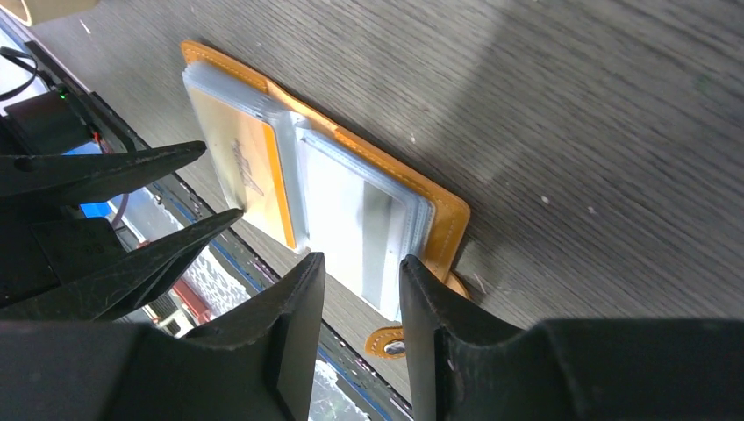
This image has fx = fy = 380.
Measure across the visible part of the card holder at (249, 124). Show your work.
Real size ≈ 9.3 cm
Edge pixels: (238, 80), (299, 250)
Size in pixels = √((299 − 238)² + (250 − 80)²) = 181 px
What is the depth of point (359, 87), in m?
0.128
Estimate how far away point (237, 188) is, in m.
0.210
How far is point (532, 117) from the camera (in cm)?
9.3
